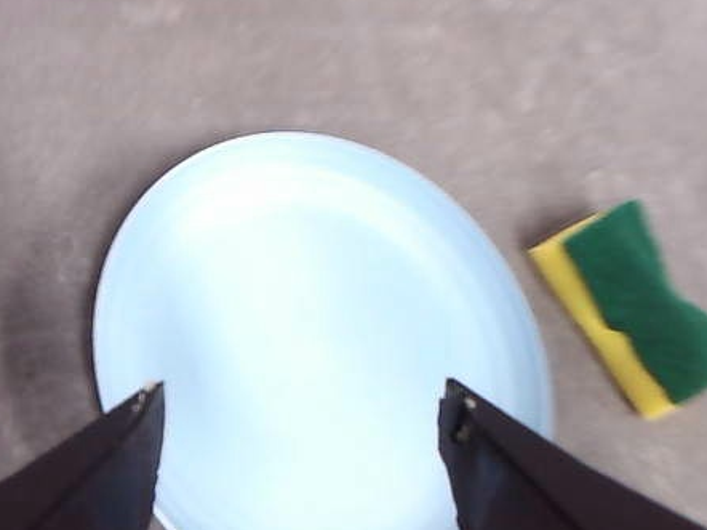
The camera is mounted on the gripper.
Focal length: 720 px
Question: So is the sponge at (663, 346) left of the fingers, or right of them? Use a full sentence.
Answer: Aligning the TCP with the sponge at (663, 346) requires a shift to the right.

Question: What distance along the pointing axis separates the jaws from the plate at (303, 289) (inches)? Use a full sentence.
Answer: Projected onto the approach axis, the distance from the fingertips to the plate at (303, 289) comes to 7.8 inches.

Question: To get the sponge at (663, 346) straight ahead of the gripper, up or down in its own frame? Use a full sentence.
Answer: In the tool frame, pointing straight at the sponge at (663, 346) requires the gripper to move down.

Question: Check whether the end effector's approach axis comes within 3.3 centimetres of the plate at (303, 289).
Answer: no

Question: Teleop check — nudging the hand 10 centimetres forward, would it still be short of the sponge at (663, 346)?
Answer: yes

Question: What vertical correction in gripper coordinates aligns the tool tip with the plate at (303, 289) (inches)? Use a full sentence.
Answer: The up/down offset of the plate at (303, 289) from the tool axis, in the end effector's frame, is 2.2 inches down.

